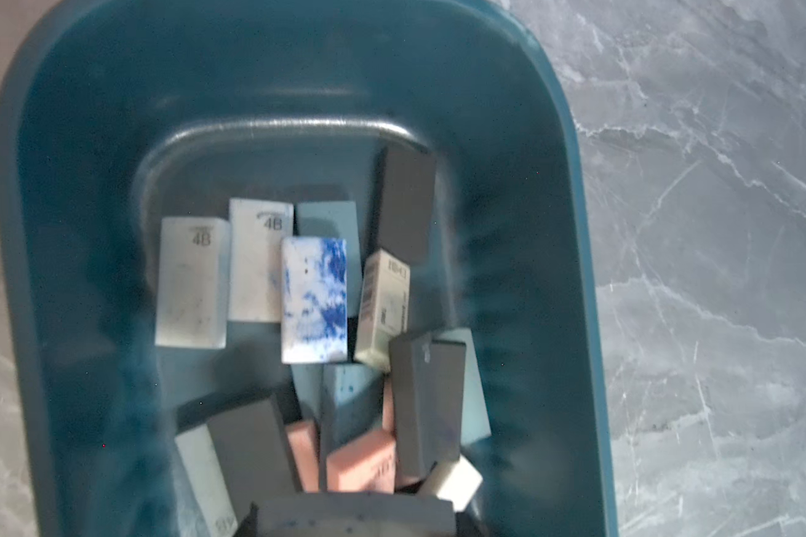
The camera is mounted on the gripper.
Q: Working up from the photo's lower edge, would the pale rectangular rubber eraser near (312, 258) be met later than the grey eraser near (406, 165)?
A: No.
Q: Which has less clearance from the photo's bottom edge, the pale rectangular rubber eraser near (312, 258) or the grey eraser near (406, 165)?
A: The pale rectangular rubber eraser.
